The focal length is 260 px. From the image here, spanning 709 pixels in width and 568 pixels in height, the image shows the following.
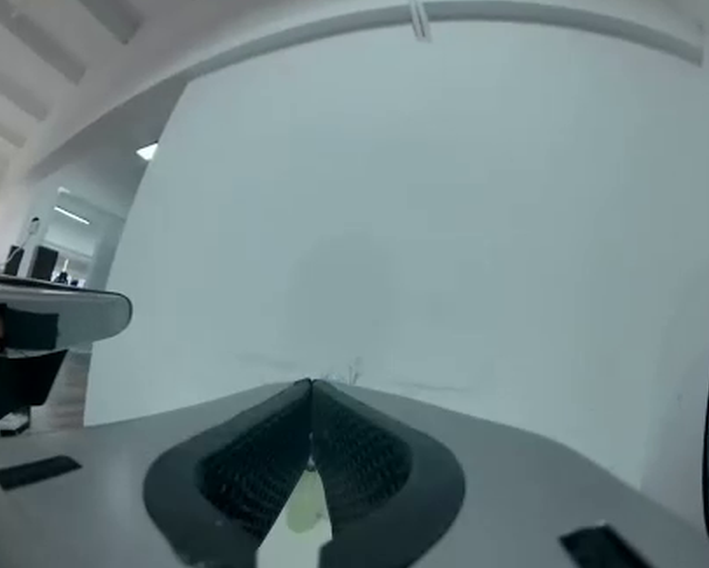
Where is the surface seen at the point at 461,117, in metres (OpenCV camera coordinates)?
(0.273, -0.393, 0.555)

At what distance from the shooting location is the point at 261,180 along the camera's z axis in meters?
0.64

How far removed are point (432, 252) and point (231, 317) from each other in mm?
452

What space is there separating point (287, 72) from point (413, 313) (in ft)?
2.98

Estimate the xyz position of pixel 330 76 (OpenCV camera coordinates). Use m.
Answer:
(-0.057, -0.656, 0.685)

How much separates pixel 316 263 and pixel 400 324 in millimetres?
210

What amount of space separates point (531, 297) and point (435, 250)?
0.20 m

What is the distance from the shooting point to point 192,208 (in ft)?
2.21

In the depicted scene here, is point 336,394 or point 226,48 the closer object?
point 336,394

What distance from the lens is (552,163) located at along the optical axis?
484mm

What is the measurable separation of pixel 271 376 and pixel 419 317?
0.31 meters

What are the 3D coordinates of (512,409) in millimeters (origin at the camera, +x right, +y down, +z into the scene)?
(270, 215, 408)

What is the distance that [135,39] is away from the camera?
59.05 inches

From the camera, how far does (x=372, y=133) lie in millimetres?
596

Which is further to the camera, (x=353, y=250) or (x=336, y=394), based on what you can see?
(x=353, y=250)

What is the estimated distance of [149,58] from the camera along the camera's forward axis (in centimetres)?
109.0

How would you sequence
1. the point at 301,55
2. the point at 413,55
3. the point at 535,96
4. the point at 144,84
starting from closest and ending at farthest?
the point at 535,96
the point at 413,55
the point at 301,55
the point at 144,84

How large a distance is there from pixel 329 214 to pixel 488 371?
0.44 metres

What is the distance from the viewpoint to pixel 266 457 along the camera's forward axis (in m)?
0.07

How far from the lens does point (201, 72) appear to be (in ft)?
2.92

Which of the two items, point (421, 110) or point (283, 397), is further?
point (421, 110)

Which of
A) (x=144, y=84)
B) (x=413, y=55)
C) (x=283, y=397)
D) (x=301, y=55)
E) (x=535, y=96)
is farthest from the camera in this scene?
(x=144, y=84)

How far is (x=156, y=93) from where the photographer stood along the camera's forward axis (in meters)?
0.97
